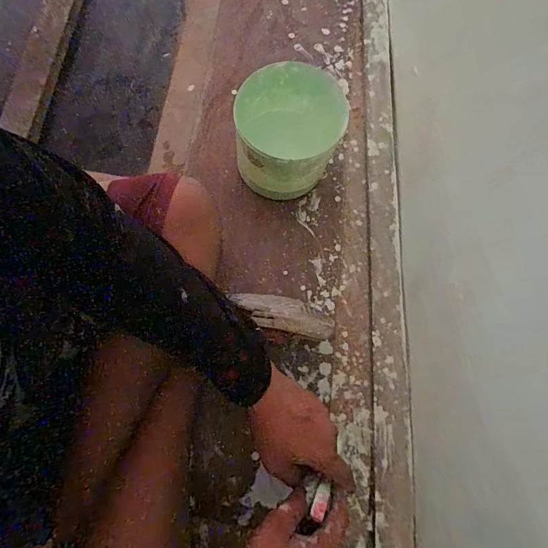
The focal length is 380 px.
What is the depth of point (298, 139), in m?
0.524
